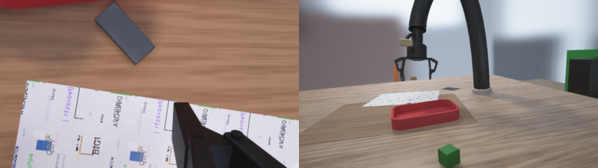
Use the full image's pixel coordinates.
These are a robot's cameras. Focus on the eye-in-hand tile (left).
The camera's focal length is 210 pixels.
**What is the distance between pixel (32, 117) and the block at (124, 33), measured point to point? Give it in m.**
0.118 m

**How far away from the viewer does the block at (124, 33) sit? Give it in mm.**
201 mm

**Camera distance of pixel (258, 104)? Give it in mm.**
230 mm

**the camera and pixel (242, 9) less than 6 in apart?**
no

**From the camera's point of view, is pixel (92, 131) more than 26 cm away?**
no

